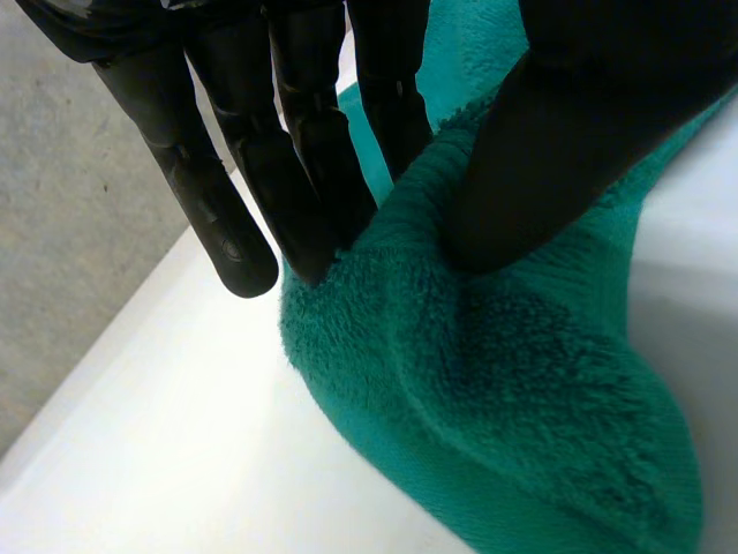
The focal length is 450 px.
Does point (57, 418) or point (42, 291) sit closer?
point (57, 418)

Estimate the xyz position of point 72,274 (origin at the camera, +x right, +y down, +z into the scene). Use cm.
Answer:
(-35.2, -0.8, 53.1)

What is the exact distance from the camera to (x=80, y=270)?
534 mm

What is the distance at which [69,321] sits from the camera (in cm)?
53.9

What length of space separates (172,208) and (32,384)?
0.27 metres

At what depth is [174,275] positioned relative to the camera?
0.47 m

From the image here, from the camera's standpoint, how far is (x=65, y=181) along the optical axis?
51.0cm

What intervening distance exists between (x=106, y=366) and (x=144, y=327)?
0.06m

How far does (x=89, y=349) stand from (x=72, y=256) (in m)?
0.12

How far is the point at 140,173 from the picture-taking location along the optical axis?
1.792ft

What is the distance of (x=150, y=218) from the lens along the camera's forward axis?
56.2cm

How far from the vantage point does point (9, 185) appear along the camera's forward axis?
48.7 centimetres

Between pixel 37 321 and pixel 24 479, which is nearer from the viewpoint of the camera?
pixel 24 479

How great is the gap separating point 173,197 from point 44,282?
6.86 inches

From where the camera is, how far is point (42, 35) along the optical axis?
47.6 centimetres

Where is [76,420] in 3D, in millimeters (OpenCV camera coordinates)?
(-257, 122, 392)

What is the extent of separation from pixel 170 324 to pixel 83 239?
256mm

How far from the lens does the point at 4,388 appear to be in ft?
1.70

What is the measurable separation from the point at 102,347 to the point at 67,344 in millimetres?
77

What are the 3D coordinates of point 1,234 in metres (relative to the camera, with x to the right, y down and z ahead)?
(-0.403, -0.050, 0.491)
